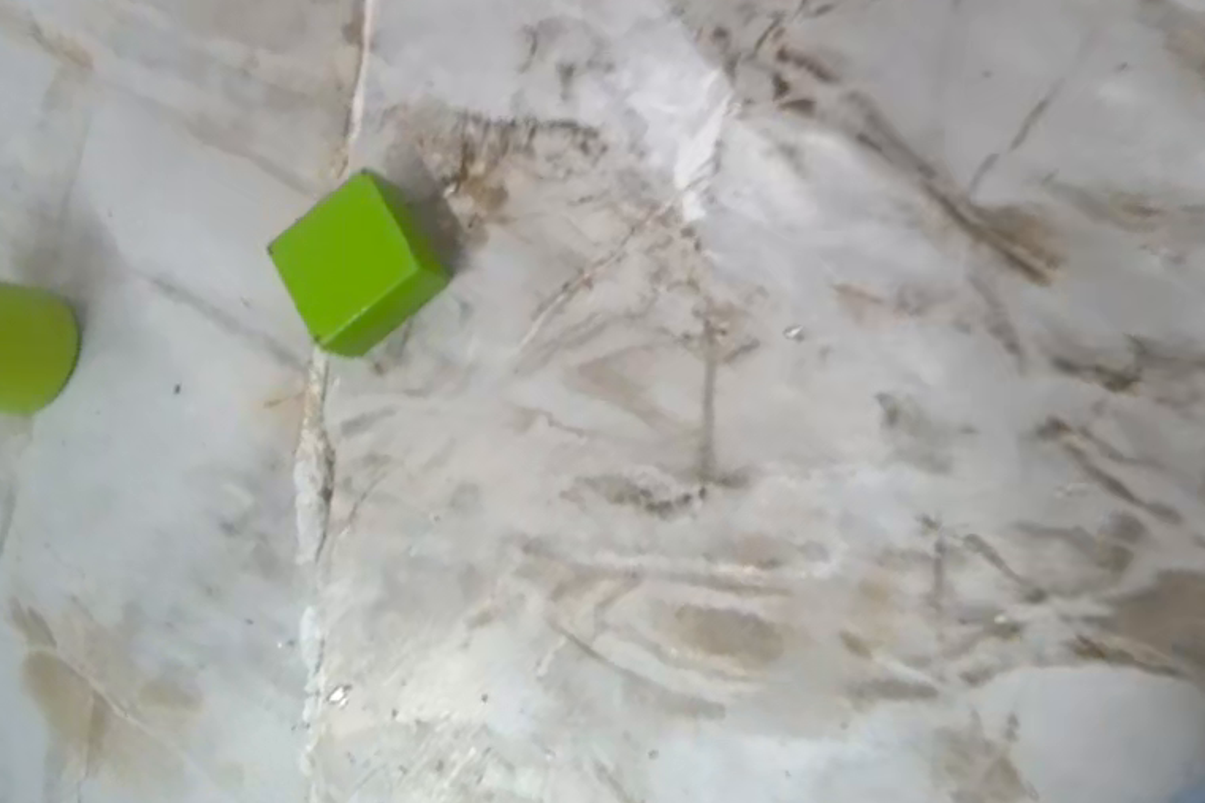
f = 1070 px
### Which half of the frame is the better place to drop a tool that must not touch the lime-green block at pixel column 360, row 271, right or left?
right

### To spot the lime-green block at pixel column 360, row 271 near the end of an edge-to-edge sweep of the photo, should the sweep begin at the left or right edge?
right

